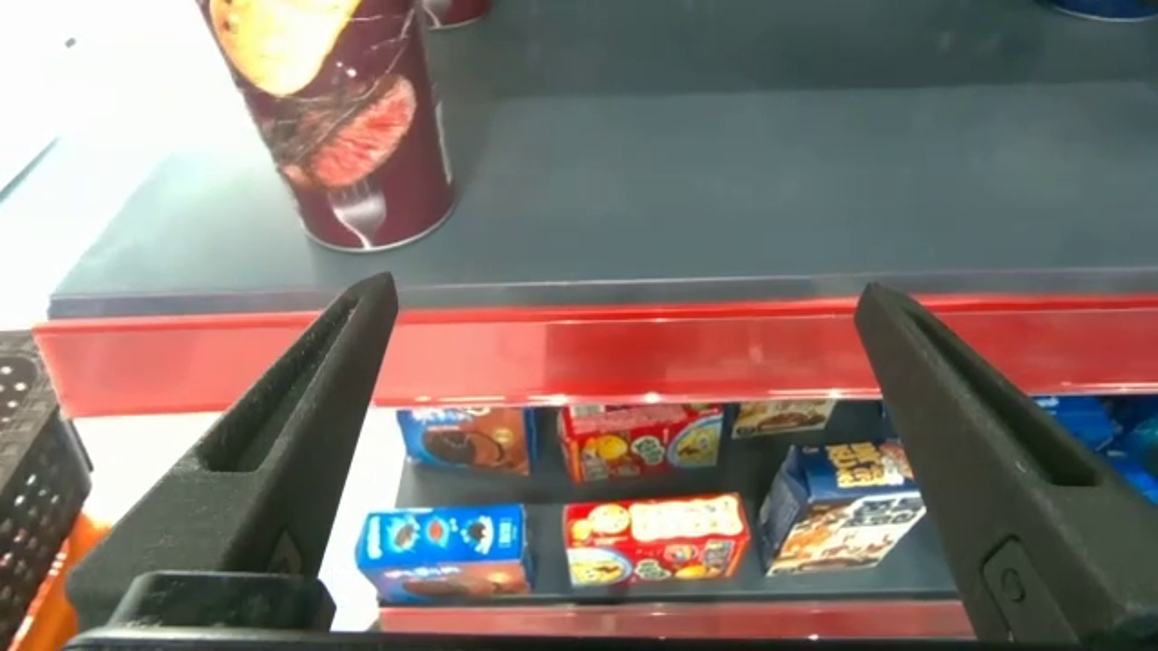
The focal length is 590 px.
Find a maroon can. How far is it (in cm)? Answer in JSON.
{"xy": [322, 55], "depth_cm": 18.2}
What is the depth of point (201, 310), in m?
0.224
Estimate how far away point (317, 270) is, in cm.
23.2
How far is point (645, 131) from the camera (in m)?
0.282
